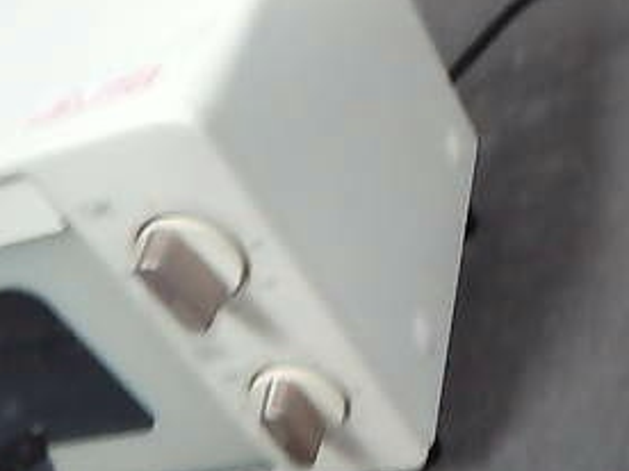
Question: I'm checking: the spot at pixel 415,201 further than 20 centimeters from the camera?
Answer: yes

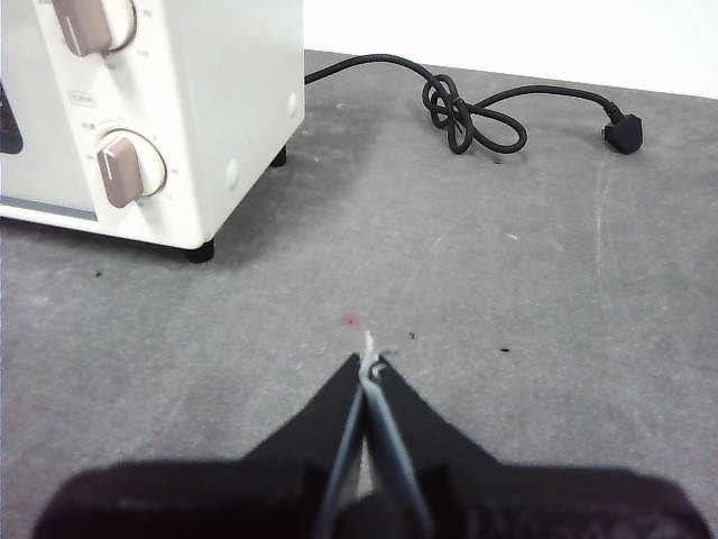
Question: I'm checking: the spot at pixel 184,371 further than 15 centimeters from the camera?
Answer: yes

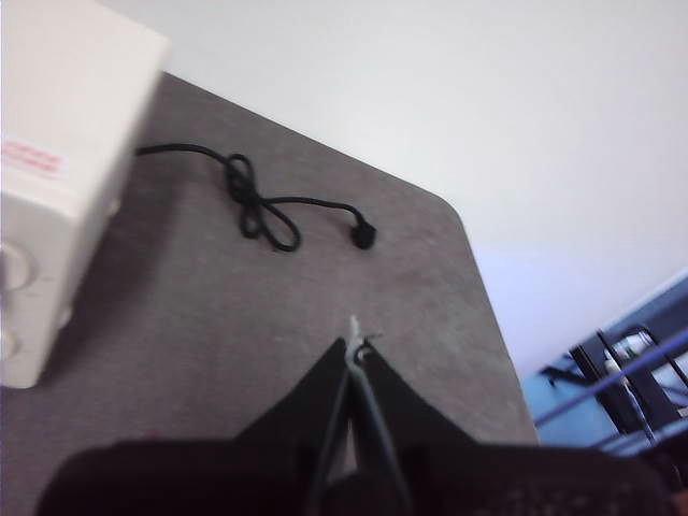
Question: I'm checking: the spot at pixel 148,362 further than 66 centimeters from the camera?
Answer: no

